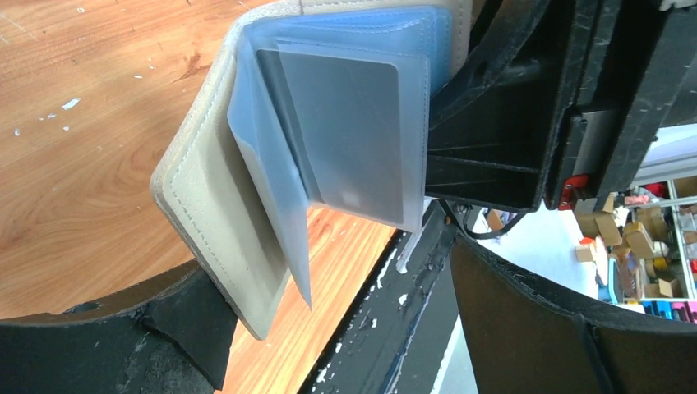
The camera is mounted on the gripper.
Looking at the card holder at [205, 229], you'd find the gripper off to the right in this shot.
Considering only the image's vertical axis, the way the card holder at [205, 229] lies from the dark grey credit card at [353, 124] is down.
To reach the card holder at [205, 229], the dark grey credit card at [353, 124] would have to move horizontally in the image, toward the left.
